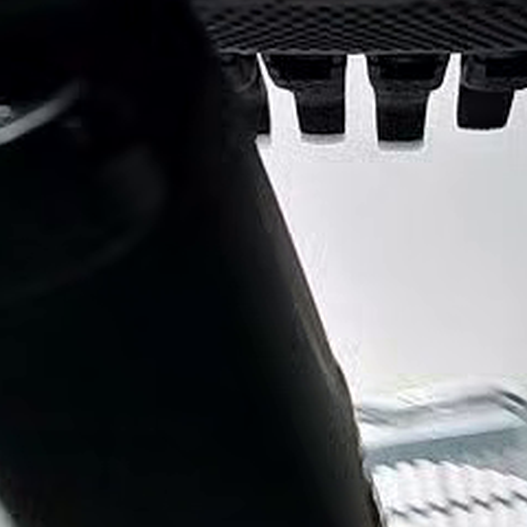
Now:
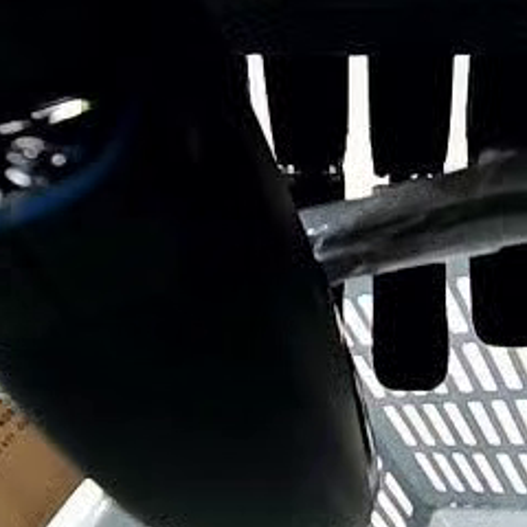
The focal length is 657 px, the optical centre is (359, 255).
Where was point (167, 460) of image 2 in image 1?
on the gripper
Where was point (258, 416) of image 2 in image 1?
on the gripper
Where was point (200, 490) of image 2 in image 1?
on the gripper
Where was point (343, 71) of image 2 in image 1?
on the gripper
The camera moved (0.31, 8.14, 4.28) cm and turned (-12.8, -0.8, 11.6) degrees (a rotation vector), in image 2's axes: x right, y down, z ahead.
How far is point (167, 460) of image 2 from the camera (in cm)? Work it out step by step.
In image 1: it moves with the camera, so can't triangulate
Depth by eye ~ 6.4 cm
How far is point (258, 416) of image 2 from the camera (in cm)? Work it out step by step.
In image 1: it moves with the camera, so can't triangulate
Depth by eye ~ 6.4 cm
